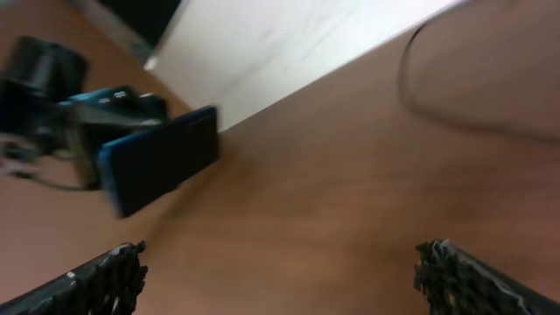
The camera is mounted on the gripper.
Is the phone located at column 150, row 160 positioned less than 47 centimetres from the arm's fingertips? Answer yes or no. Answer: yes
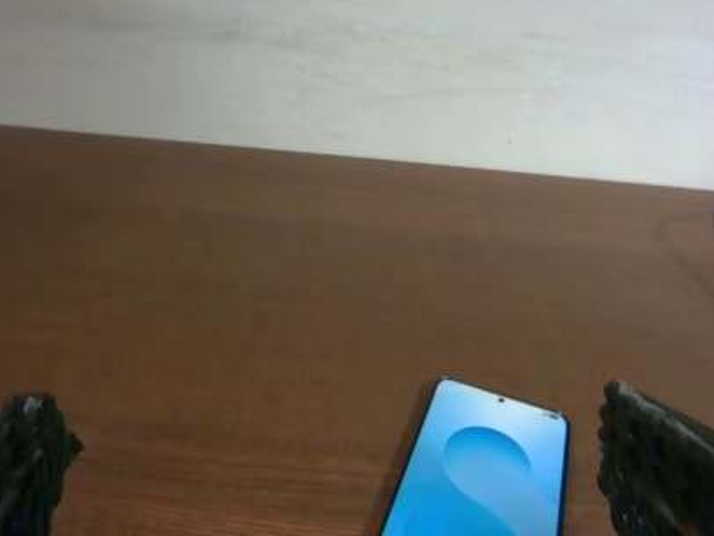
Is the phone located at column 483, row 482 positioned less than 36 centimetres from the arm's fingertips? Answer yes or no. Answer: yes
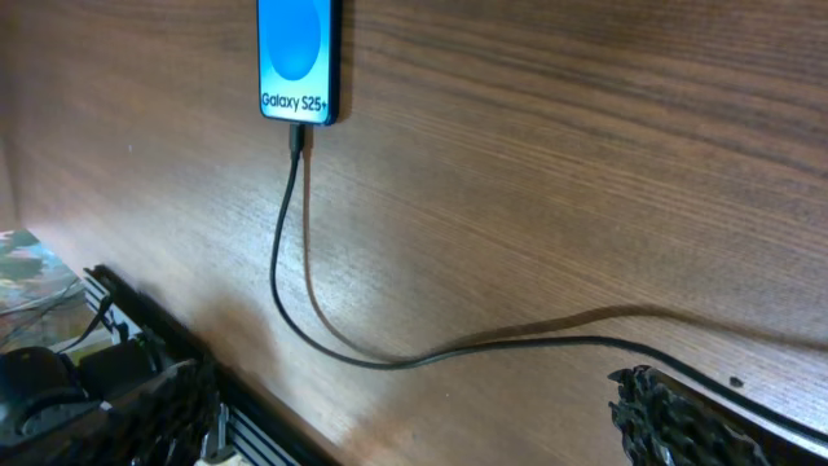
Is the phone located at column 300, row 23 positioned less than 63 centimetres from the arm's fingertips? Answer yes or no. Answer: yes
